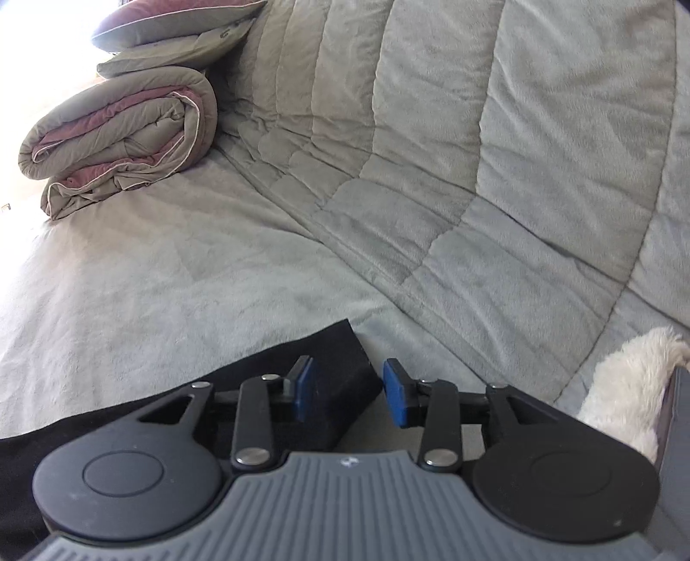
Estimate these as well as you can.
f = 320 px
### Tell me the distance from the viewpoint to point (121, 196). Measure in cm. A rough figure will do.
Point (121, 196) sits about 53 cm away.

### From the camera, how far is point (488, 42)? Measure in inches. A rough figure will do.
7 in, roughly.

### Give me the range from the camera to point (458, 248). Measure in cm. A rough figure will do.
About 22 cm from the camera.

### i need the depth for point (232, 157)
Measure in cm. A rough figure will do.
About 58 cm.

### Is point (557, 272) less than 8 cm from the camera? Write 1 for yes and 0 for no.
0

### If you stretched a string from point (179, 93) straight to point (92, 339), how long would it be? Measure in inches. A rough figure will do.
Roughly 22 in in a straight line.

